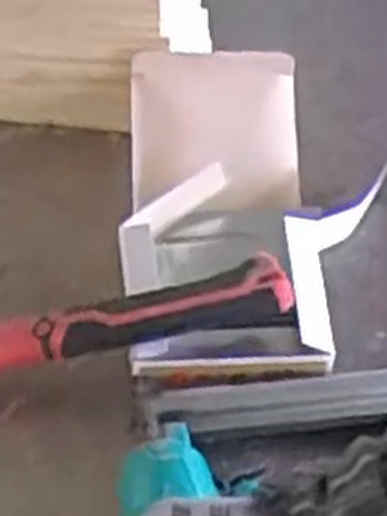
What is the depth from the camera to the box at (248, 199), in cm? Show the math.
Edge pixels: (253, 51), (253, 379)
True span across the line of sight: about 22.4 cm
Span in the image = 379 - 51 = 328 px
Focal length: about 1140 px
Depth = focal length * true span / span in the image = 1140 * 22.4 / 328 = 77.9 cm
